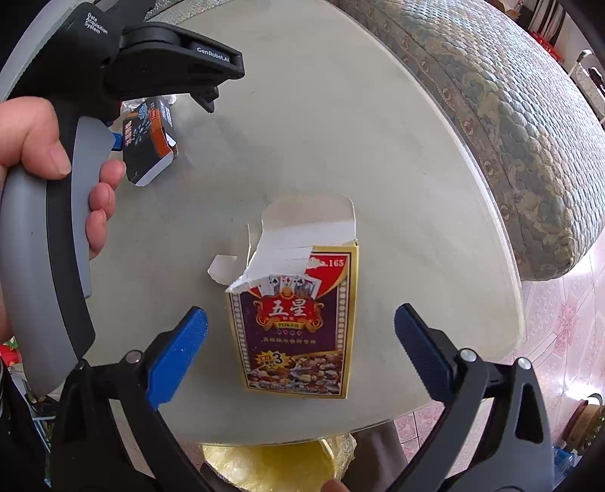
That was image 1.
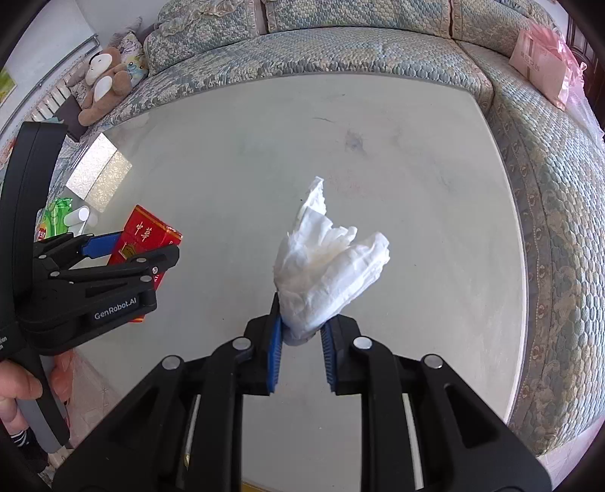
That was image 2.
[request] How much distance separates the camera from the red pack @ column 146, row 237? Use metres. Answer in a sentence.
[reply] It's 0.160 m away.
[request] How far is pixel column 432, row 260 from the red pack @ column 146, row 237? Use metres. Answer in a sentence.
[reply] I get 0.266 m.
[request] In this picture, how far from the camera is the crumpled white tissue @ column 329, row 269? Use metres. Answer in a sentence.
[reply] I'd say 0.093 m.
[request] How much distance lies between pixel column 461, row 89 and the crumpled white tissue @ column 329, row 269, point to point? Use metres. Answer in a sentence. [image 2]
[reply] I'd say 0.512 m.
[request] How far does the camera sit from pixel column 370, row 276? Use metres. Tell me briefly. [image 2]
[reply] 0.093 m.
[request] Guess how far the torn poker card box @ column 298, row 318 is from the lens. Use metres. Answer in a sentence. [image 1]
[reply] The camera is 0.097 m from the torn poker card box @ column 298, row 318.
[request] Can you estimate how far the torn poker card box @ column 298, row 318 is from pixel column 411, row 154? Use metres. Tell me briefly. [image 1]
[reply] Just about 0.136 m.
